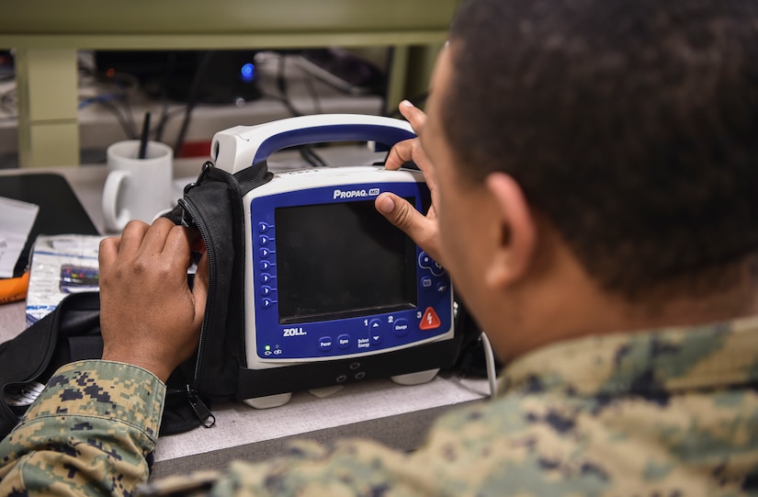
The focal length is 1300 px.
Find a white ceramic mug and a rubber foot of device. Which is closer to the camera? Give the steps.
White ceramic mug: pixel (136, 183), depth ~ 137.7 cm
Rubber foot of device: pixel (268, 400), depth ~ 110.4 cm
Depths: 110.4 < 137.7
Closer: rubber foot of device
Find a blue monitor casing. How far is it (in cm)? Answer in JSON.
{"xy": [333, 269], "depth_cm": 110.0}
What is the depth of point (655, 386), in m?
0.776
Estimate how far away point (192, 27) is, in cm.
153.9
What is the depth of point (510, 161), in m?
0.790
